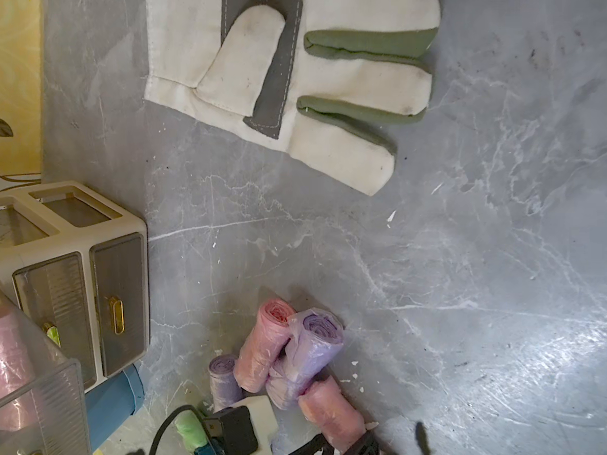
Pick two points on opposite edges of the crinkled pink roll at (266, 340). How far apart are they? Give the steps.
Actual size: about 9.5 cm
Edges: (245, 389), (284, 301)
Size in pixels = sqrt((284 - 245)^2 + (389 - 301)^2) = 96 px
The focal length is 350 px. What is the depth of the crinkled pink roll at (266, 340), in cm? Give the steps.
Distance from the camera = focal length * actual size / size in pixels = 350 * 9.5 / 96 = 34.6 cm
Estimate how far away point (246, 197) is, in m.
0.324
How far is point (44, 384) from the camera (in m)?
0.254
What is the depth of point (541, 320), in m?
0.217
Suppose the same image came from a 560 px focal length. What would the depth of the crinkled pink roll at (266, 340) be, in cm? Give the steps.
Distance from the camera = focal length * actual size / size in pixels = 560 * 9.5 / 96 = 55.4 cm
